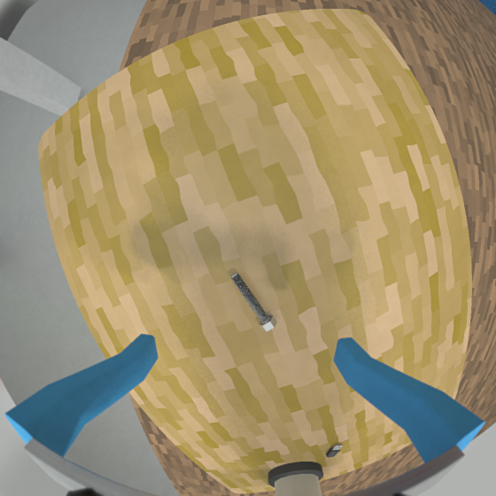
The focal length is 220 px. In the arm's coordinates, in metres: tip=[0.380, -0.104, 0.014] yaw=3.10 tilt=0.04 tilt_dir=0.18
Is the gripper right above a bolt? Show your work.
Bolt: at (254, 303)
Going straight down, the gripper lands at: (249, 304)
Error right in the picture ≈ 0.004 m
Error up in the picture ≈ 0.002 m
Picture right, in the arm's axes = (cos(yaw), sin(yaw)) = (cos(3.10), sin(3.10)) = (-0.999, 0.042)
Picture up, in the arm's axes = (-sin(yaw), cos(yaw)) = (-0.042, -0.999)
Move = error right * picture right + error up * picture up = 0.004 * (-0.999, 0.042) + 0.002 * (-0.042, -0.999) = (-0.004, -0.002) m
New position = tip + move = (0.380, -0.104) + (-0.004, -0.002) = (0.376, -0.106) m
Length of the move = sqrt((-0.004)^2 + (-0.002)^2) = 0.004 m
Lined up (within 0.02 m)? 0.004 < 0.02, so yes
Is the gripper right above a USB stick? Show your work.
USB stick: at (334, 450)
Going straight down, the gripper lands at: (249, 304)
Error right in the picture ≈ 0.127 m
Error up in the picture ≈ -0.241 m
Picture right, in the arm's axes = (cos(yaw), sin(yaw)) = (cos(3.10), sin(3.10)) = (-0.999, 0.042)
Picture up, in the arm's axes = (-sin(yaw), cos(yaw)) = (-0.042, -0.999)
Move = error right * picture right + error up * picture up = 0.127 * (-0.999, 0.042) + (-0.241) * (-0.042, -0.999) = (-0.117, 0.246) m
New position = tip + move = (0.380, -0.104) + (-0.117, 0.246) = (0.263, 0.142) m
Length of the move = sqrt((-0.117)^2 + 0.246^2) = 0.272 m
Lined up (within 0.02 m)? 0.272 >= 0.02, so no
